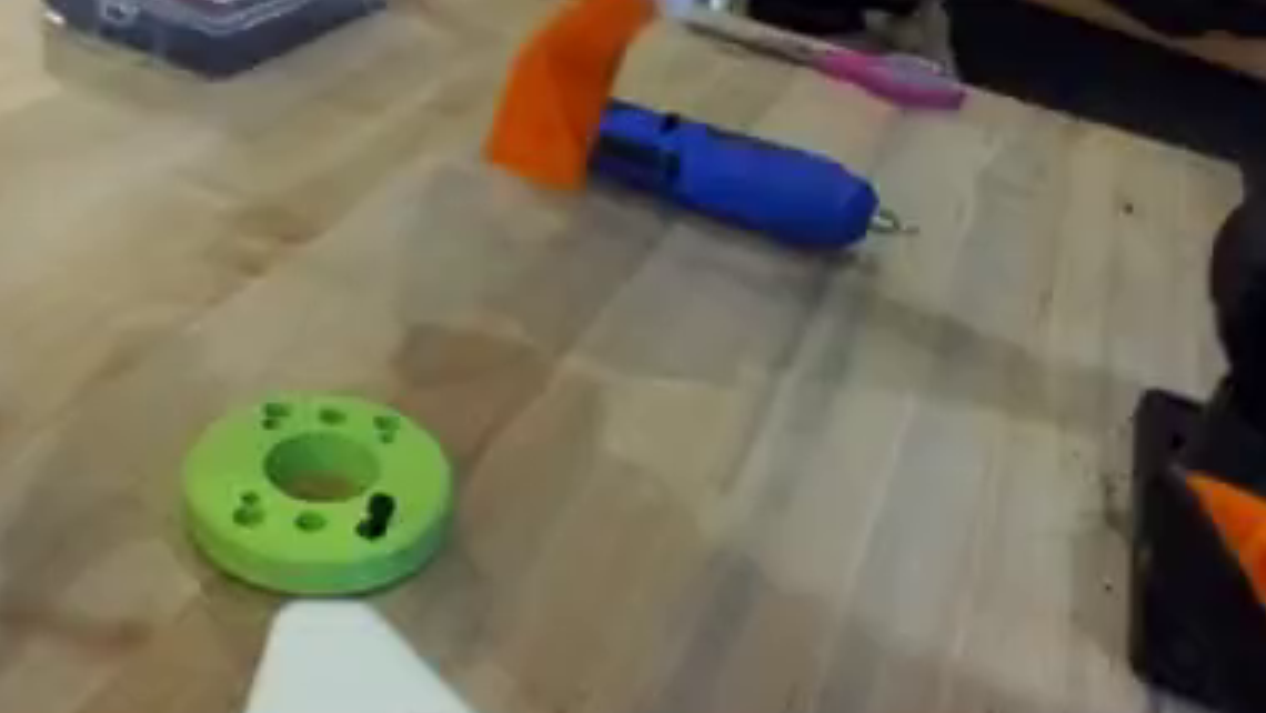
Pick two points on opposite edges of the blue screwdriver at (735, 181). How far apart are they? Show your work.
Physical size ~ 4.6 cm
Edge pixels: (724, 225), (747, 138)
Size in the image = sqrt((747 - 724)**2 + (225 - 138)**2) = 90 px
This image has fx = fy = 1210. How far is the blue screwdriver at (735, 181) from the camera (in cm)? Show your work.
Distance = focal length * physical size / size in the image = 1210 * 4.6 / 90 = 61.8 cm
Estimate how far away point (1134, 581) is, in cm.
46.6
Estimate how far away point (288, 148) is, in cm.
62.8
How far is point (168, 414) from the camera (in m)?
0.444
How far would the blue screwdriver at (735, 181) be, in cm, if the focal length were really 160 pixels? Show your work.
Distance = focal length * physical size / size in the image = 160 * 4.6 / 90 = 8.2 cm
